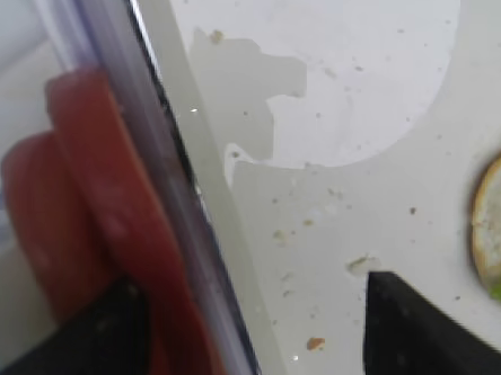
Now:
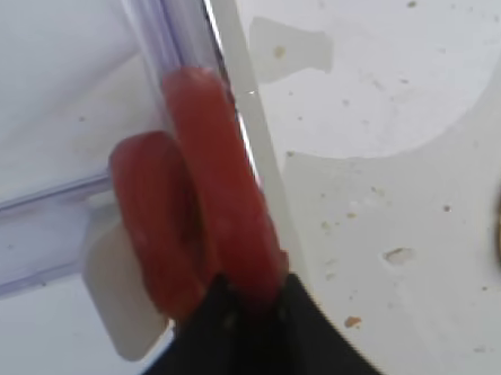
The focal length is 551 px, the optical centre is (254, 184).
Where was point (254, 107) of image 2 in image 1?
[190, 101]
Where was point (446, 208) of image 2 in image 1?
[412, 211]
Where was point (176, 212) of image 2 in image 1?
[85, 224]
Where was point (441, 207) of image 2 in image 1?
[407, 210]
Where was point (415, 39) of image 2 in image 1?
[370, 19]
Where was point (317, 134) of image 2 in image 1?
[265, 131]
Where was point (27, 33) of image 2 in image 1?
out of view
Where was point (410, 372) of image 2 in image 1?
out of view
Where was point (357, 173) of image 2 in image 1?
[312, 175]
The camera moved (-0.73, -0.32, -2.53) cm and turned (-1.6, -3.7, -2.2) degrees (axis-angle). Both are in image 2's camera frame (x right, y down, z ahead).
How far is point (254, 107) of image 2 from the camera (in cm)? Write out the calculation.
Same point in image 1: (190, 101)
Lens distortion: small
With the camera's turn undone = (190, 101) rotated by (1.6, 3.7, 2.2) degrees = (229, 84)
Disparity in x = 229 − 254 = -25 px
Pixels from centre = 229 − 254 = -25 px
Depth = (focal length × move right − pixels from centre × move ahead) ÷ disparity = (551 × (-0.73) − (-25) × (-2.53)) ÷ (-25) = (-402.23 − 63.25) ÷ (-25) = -465.48 ÷ (-25) = 18.6 cm
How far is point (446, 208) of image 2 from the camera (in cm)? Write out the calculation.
Same point in image 1: (412, 211)
Lens distortion: small
With the camera's turn undone = (412, 211) rotated by (1.6, 3.7, 2.2) degrees = (450, 203)
Disparity in y = 203 − 208 = -5 px, too small to triangulate
Depth by eye ≈ 21.0 cm
